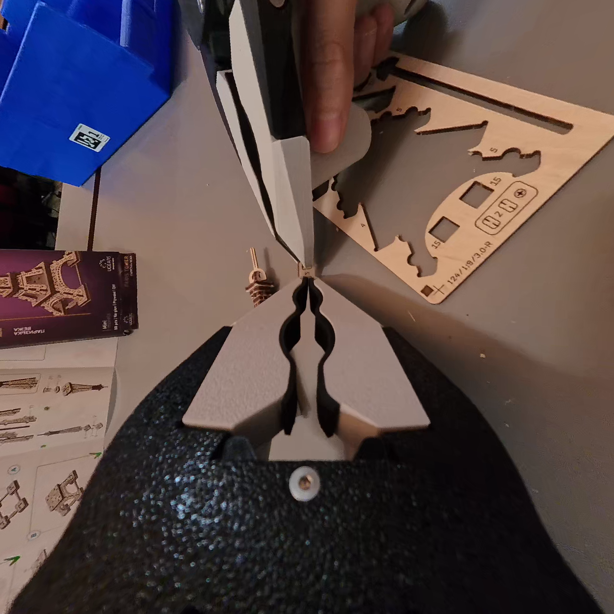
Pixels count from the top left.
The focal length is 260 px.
Which is more close to camera, the point at (466, 267) or the point at (35, 332)?
Answer: The point at (466, 267).
Which is more close to camera, the point at (441, 292) or the point at (24, 337)?
Answer: The point at (441, 292).
Which is more close to camera, the point at (532, 343) or the point at (130, 11)?
Answer: The point at (532, 343).
